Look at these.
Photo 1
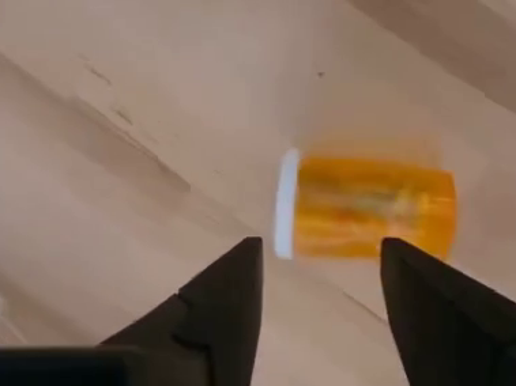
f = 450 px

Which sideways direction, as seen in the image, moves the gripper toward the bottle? right
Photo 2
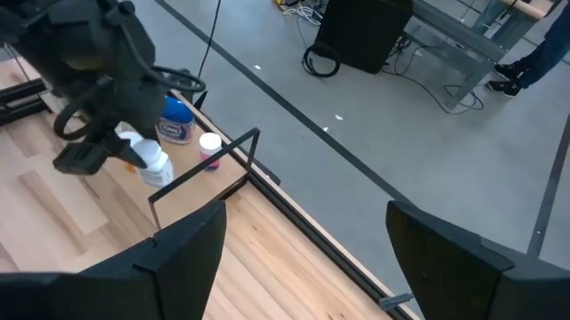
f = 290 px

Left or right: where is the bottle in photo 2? left
